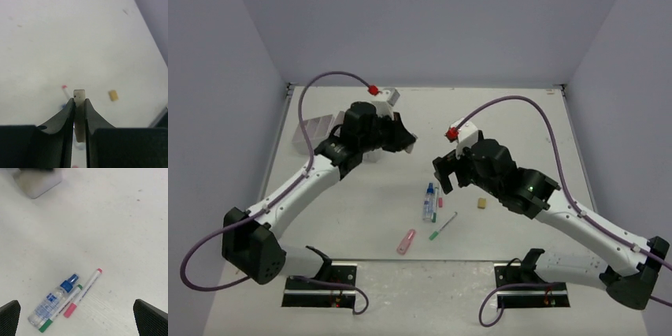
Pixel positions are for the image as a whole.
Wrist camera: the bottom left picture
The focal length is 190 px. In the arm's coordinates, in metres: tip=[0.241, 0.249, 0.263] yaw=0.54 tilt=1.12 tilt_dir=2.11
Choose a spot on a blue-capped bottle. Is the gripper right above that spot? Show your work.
Blue-capped bottle: at (52, 302)
Going straight down, the gripper lands at: (77, 315)
Offset right in the picture ≈ -0.048 m
Offset up in the picture ≈ 0.024 m
Picture right, in the arm's axes = (cos(yaw), sin(yaw)) = (cos(0.54), sin(0.54)) = (0.858, 0.514)
Picture up, in the arm's axes = (-sin(yaw), cos(yaw)) = (-0.514, 0.858)
Move = offset right × picture right + offset up × picture up = -0.048 × (0.858, 0.514) + 0.024 × (-0.514, 0.858) = (-0.054, -0.004) m
Target = tip + move = (0.241, 0.249) + (-0.054, -0.004) = (0.187, 0.245) m
Length of the move = √((-0.054)² + (-0.004)²) = 0.054 m
Lined up (within 0.02 m)? 0.054 ≥ 0.02, so no
